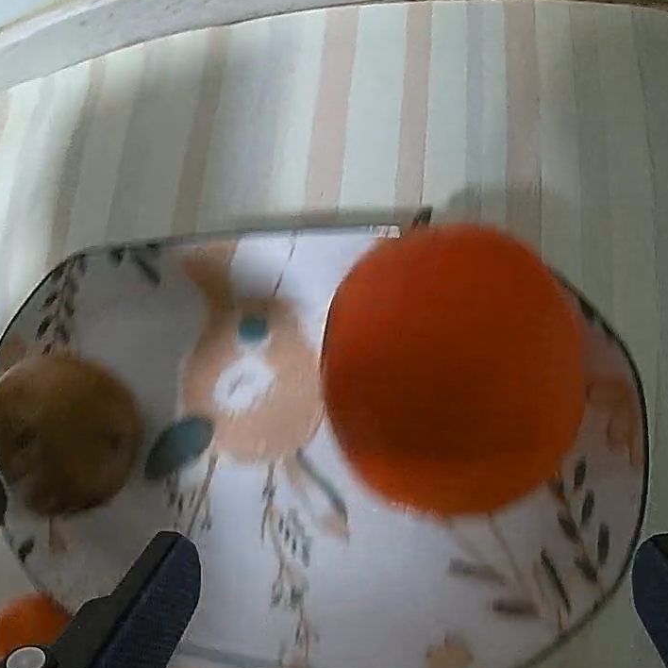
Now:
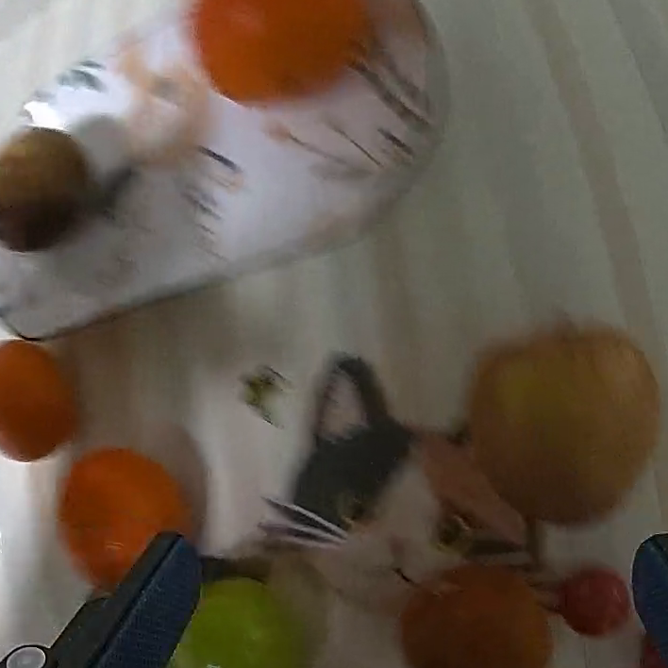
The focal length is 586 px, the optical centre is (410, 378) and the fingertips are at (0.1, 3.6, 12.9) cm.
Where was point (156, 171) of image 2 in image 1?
[231, 451]
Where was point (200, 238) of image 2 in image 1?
[286, 582]
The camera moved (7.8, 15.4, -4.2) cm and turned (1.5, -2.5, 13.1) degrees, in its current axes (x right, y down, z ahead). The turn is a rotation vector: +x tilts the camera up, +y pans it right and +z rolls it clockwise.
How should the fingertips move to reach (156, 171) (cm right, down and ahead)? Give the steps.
Match in image 1: (231, 451)
Lens distortion: too large to triangulate
Depth ≈ 26.1 cm
Right of the camera ≈ -12.8 cm
Down from the camera ≈ -10.4 cm
Offset = (right, down, depth) - fingertips = (-12.8, -10.4, 26.1) - (0.1, 3.6, 12.9) = (-12.9, -14.0, 13.2) cm
If I closed now, would that point be between the fingertips? no
